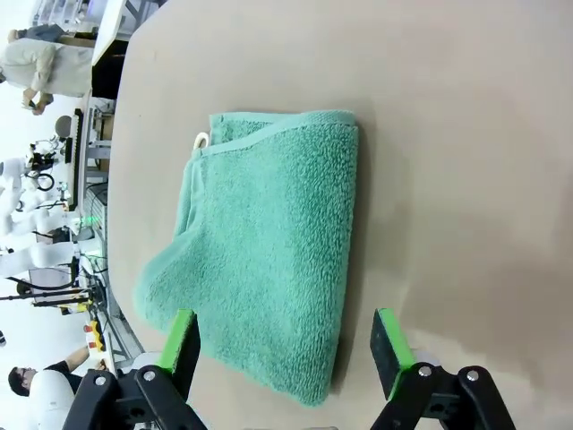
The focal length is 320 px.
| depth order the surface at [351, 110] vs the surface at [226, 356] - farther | the surface at [226, 356] |
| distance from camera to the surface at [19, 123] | 94.6 inches |
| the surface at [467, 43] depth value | 4.7 inches |
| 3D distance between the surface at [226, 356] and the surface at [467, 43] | 9.5 inches |
